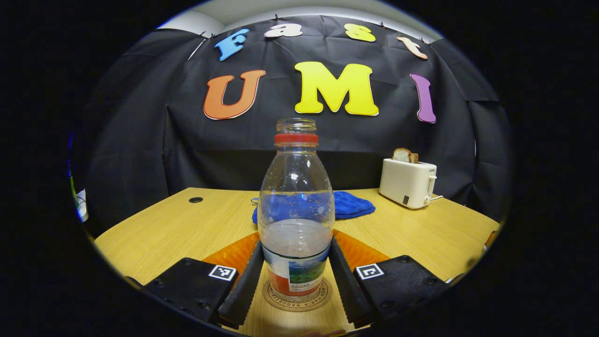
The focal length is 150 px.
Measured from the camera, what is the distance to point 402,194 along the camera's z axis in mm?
384

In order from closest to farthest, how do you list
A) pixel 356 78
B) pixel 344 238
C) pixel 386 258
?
pixel 386 258
pixel 344 238
pixel 356 78

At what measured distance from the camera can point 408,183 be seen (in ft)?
1.192

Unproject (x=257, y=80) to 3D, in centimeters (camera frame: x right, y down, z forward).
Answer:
(-18.0, -44.1, 51.2)

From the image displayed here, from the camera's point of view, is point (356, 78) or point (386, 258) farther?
point (356, 78)

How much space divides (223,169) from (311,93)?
0.487 m

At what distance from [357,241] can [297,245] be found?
5.5cm

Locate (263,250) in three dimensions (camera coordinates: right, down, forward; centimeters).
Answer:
(-2.9, 7.4, 10.2)

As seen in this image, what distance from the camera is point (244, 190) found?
1.806 feet

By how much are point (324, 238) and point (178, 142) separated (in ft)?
2.431

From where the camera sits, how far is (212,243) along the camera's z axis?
0.214 meters

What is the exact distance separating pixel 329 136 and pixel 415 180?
1.128ft

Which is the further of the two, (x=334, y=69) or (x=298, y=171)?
(x=334, y=69)

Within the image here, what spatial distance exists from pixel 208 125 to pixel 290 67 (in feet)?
1.482

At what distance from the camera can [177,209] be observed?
314 millimetres

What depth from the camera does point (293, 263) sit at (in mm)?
88

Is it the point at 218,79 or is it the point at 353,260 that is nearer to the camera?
the point at 353,260

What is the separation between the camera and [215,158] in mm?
534

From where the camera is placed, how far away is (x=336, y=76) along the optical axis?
0.487 metres

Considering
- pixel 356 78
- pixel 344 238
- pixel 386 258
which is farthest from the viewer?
pixel 356 78

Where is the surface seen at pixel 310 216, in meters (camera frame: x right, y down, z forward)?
(0.007, 0.033, 0.090)

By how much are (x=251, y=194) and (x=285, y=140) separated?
0.469 meters

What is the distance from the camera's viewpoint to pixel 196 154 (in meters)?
0.526
